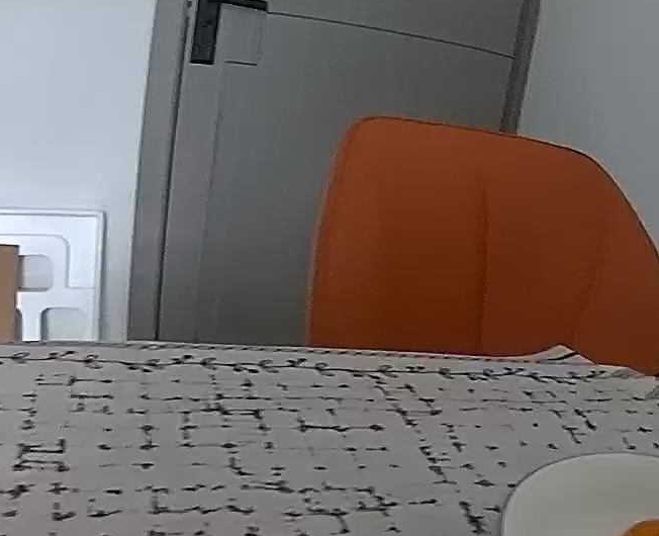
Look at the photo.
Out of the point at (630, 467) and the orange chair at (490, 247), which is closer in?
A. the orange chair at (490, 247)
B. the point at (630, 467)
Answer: B
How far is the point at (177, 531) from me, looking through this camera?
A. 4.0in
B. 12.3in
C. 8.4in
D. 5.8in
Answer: B
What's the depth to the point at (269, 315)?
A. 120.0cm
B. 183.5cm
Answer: B
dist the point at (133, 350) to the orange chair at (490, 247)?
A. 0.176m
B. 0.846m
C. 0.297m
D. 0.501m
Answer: D
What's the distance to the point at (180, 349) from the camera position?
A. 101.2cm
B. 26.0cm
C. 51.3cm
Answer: C
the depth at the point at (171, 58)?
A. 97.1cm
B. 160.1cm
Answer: B
